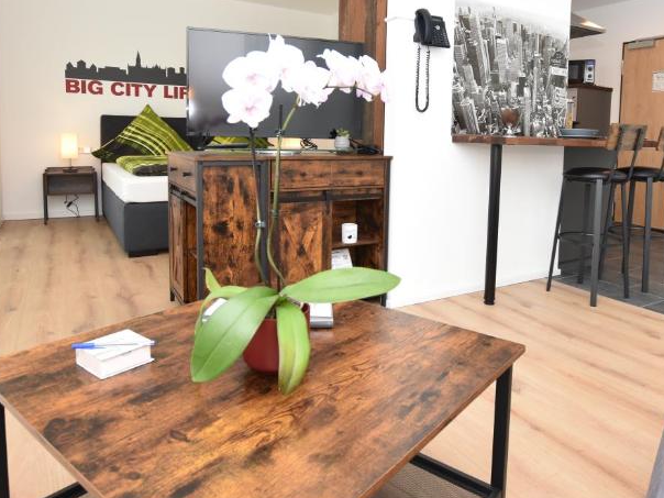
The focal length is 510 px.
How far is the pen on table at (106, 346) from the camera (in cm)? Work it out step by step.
Opposite edges: (72, 346), (152, 343)
True span ≈ 15.8 cm
Span in pixels = √((152 - 72)² + (346 - 343)²) = 80 px
Depth = focal length · true span / span in pixels = 510 · 15.8 / 80 = 100.7 cm
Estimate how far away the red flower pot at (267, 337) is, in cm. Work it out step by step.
Opposite edges: (306, 304), (265, 374)
True span ≈ 15.3 cm
Span in pixels = √((306 - 265)² + (374 - 304)²) = 81 px
Depth = focal length · true span / span in pixels = 510 · 15.3 / 81 = 96.3 cm
